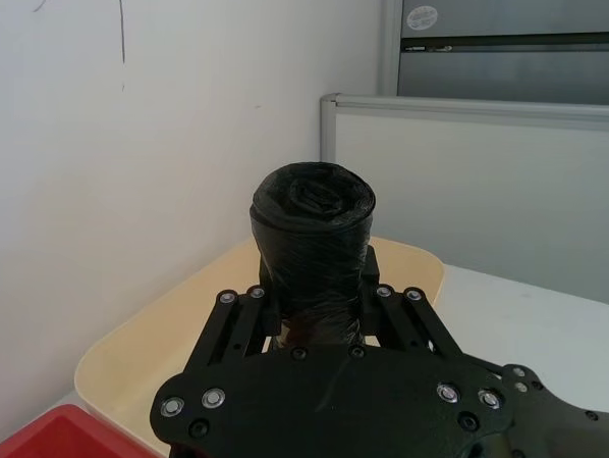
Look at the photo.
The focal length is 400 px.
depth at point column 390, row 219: 0.774 metres
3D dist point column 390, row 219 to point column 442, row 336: 0.646 metres
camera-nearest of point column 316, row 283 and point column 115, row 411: point column 316, row 283
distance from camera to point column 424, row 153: 0.699 metres
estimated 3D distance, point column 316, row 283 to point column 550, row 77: 0.871 metres
